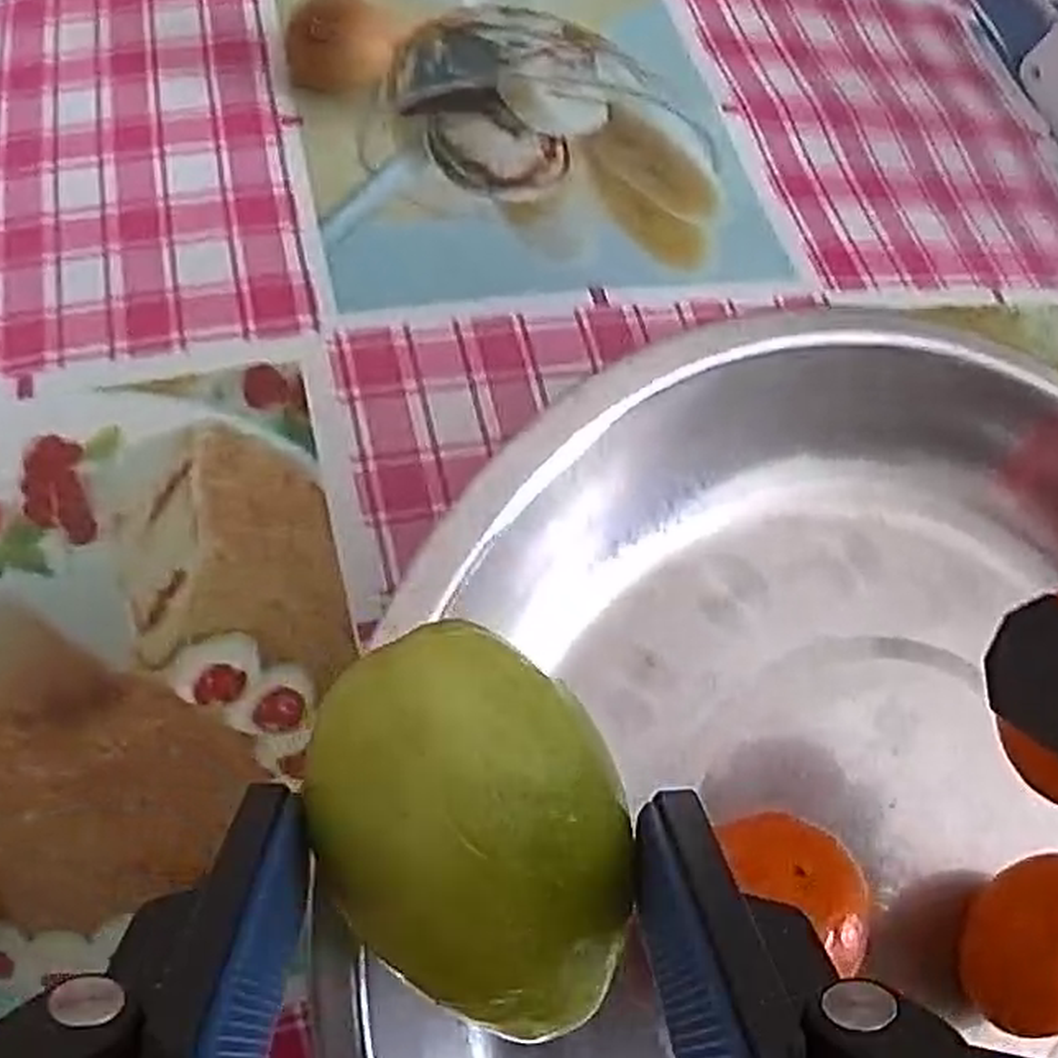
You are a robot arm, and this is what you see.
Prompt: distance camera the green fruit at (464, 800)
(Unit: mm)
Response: Close to 107 mm.

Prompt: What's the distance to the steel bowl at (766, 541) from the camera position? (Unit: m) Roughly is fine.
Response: 0.20 m from the camera.

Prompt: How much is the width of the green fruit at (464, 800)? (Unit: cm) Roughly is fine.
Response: Close to 5 cm.

